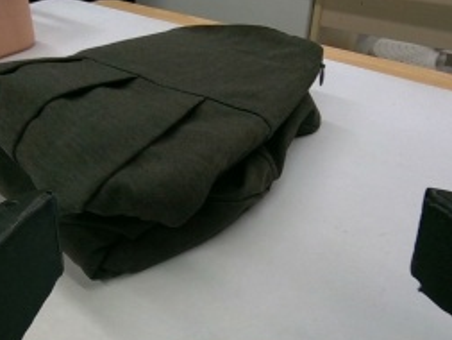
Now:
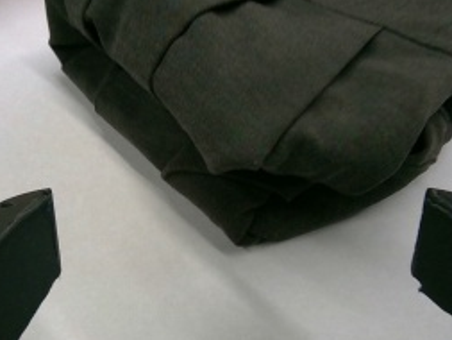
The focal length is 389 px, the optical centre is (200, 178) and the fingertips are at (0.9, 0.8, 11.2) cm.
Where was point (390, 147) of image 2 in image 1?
[191, 187]
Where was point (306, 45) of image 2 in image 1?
[136, 116]
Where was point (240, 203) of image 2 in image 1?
[91, 243]
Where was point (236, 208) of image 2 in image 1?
[87, 248]
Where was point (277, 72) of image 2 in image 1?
[105, 138]
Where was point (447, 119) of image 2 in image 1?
[271, 162]
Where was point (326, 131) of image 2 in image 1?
[139, 179]
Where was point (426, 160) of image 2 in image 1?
[246, 195]
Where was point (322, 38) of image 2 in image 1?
[152, 110]
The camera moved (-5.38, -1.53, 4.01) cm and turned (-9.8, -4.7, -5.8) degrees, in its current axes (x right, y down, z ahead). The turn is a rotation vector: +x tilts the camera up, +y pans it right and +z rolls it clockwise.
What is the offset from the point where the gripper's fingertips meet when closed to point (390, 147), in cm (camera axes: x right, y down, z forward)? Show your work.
In image 1: (191, 187)
Lens distortion: small
Without the rotation = (191, 187) rotated by (9.8, 4.7, 5.8) degrees = (226, 121)
Shift in x = 226 - 390 = -164 px
Pixels from centre = 226 - 200 = 26 px
Depth = (focal length * move right - pixels from centre * move ahead) / shift = (389 * (-5.38) - 26 * 4.01) / (-164) = (-2092.82 - 104.26) / (-164) = -2197.08 / (-164) = 13.4 cm
Right of the camera = (x - centre x) * depth / focal length = (390 - 200) * 13.4 / 389 = 6.5 cm
Down from the camera = (y - centre y) * depth / focal length = (147 - 178) * 13.4 / 389 = -1.1 cm
Offset = (right, down, depth) - fingertips = (6.5, -1.1, 13.4) - (0.9, 0.8, 11.2) = (5.6, -1.9, 2.2) cm
If I closed now, would that point be between the fingertips? no
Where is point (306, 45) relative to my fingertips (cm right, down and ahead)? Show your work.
In image 1: (136, 116)
Lens distortion: small
Without the rotation = (136, 116) rotated by (9.8, 4.7, 5.8) degrees = (177, 41)
Shift in x = 177 - 306 = -129 px
Pixels from centre = 177 - 200 = -23 px
Depth = (focal length * move right - pixels from centre * move ahead) / shift = (389 * (-5.38) - (-23) * 4.01) / (-129) = (-2092.82 - (-92.23)) / (-129) = -2000.59 / (-129) = 15.5 cm
Right of the camera = (x - centre x) * depth / focal length = (306 - 200) * 15.5 / 389 = 4.2 cm
Down from the camera = (y - centre y) * depth / focal length = (45 - 178) * 15.5 / 389 = -5.3 cm
Offset = (right, down, depth) - fingertips = (4.2, -5.3, 15.5) - (0.9, 0.8, 11.2) = (3.3, -6.1, 4.3) cm
If I closed now, would that point be between the fingertips? no
